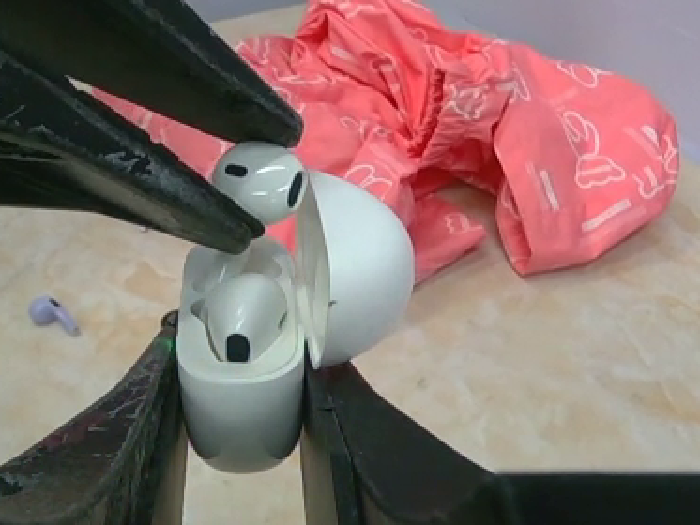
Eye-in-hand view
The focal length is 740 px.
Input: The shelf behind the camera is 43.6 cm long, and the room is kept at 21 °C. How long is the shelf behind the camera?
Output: 43.6 cm
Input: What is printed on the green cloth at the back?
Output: The cloth at the back is not green but coral pink, and it has white line drawings on it.
Input: How far would I have to move to get from the glossy white oval charging case at pixel 237,430 to the beige counter at pixel 648,374 in a straight line (m)? Number only.
Output: 0.390
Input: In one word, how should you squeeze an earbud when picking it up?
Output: Gently
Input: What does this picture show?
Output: Black gripper jaws hold a white earbud above an open white charging case, with a crumpled coral-pink cloth and a small lilac earbud on a beige surface behind.
